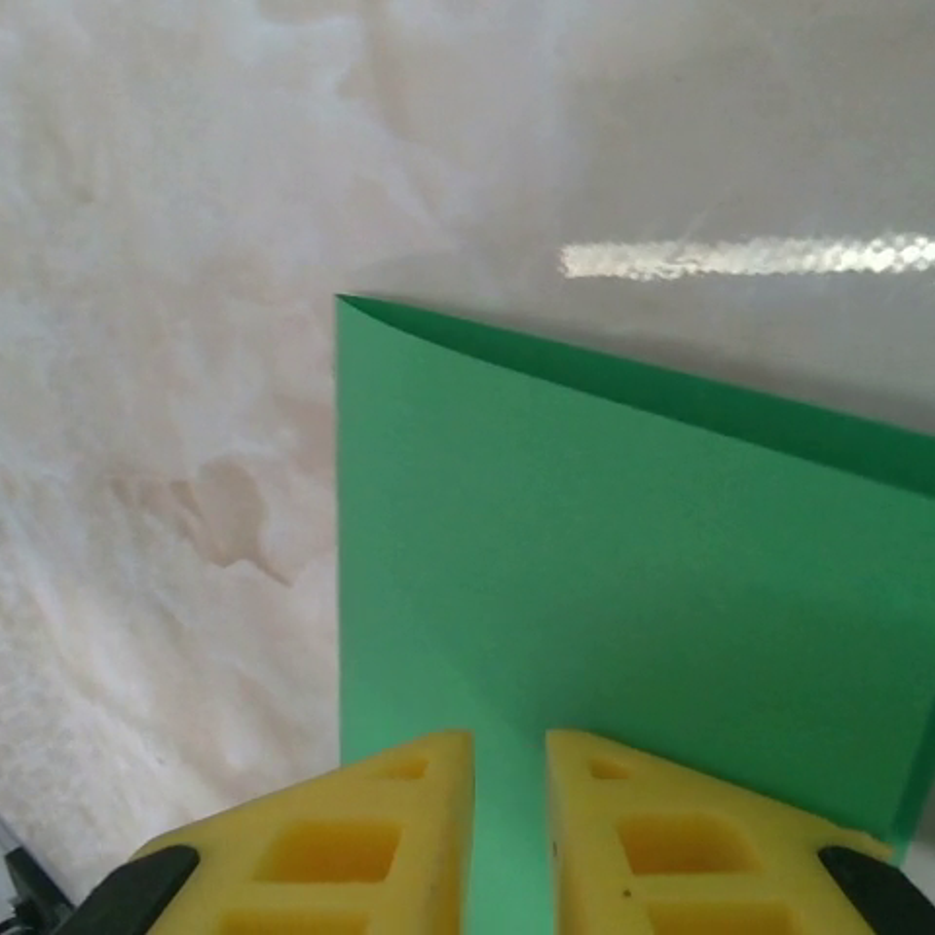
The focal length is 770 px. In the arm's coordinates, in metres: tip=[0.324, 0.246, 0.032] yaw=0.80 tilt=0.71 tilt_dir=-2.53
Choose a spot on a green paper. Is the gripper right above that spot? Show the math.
Green paper: at (737, 583)
Where the gripper would land: (568, 719)
Gap right in the picture ≈ 0.022 m
Gap up in the picture ≈ 0.028 m
Picture right, in the arm's axes = (cos(yaw), sin(yaw)) = (cos(0.80), sin(0.80)) = (0.697, 0.717)
Picture up, in the arm's axes = (-sin(yaw), cos(yaw)) = (-0.717, 0.697)
Move = gap right × picture right + gap up × picture up = 0.022 × (0.697, 0.717) + 0.028 × (-0.717, 0.697) = (-0.005, 0.035) m
Goal = tip + move = (0.324, 0.246) + (-0.005, 0.035) = (0.319, 0.281) m
Length of the move = √((-0.005)² + 0.035²) = 0.035 m
Lined up (within 0.02 m)? 0.035 ≥ 0.02, so no
